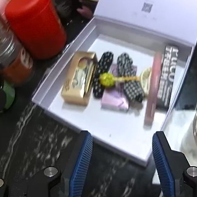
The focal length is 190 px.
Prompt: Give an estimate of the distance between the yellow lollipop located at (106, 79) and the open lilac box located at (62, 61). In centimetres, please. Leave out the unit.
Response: 10.0

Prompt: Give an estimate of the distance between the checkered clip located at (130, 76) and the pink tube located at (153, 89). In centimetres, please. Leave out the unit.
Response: 4.4

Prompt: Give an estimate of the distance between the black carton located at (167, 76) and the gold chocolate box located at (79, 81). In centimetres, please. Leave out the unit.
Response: 15.7

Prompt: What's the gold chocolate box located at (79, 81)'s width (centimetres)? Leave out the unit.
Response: 5.2

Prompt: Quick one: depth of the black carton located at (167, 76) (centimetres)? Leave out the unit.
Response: 32.5

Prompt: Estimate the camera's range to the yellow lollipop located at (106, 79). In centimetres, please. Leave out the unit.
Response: 32.4

